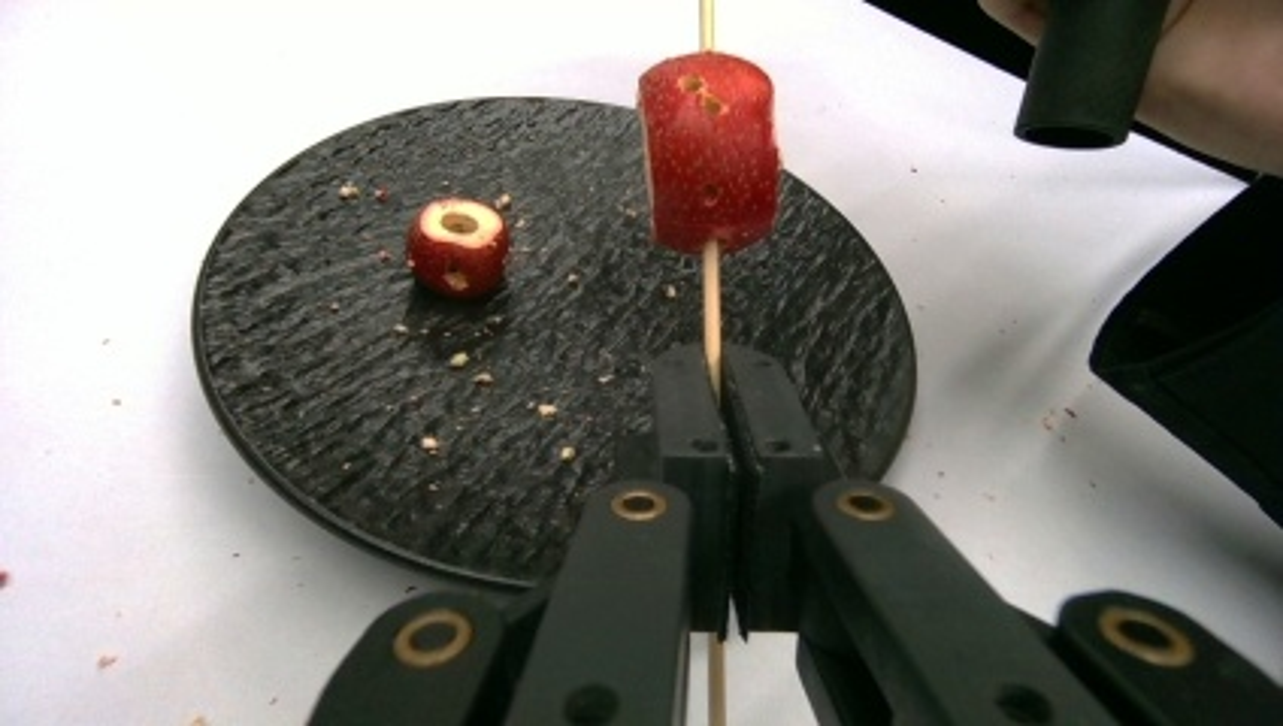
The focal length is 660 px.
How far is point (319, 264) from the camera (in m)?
0.19
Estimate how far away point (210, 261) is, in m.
0.18
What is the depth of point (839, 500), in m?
0.07
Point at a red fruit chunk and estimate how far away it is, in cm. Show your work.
Position in the image: (706, 95)
Edges: (702, 52), (719, 239)
Size in pixels = sqrt((719 - 702)^2 + (239 - 52)^2) = 188 px
Real size ≈ 2.5 cm
Depth = focal length * real size / size in pixels = 660 * 2.5 / 188 = 8.8 cm
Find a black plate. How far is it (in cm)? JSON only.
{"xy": [328, 340], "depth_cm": 17.6}
